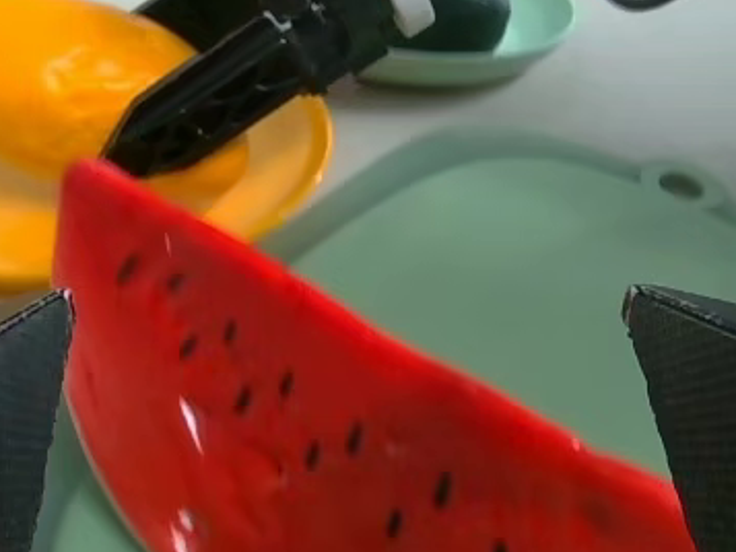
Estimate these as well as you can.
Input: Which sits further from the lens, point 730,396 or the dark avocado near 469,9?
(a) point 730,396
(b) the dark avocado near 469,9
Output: (b)
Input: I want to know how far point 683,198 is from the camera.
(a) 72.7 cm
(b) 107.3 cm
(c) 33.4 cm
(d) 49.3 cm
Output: (c)
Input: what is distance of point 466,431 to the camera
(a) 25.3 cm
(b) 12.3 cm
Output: (b)
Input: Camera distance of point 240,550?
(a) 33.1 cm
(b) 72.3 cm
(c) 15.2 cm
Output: (c)
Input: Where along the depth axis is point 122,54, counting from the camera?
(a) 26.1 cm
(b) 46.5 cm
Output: (a)
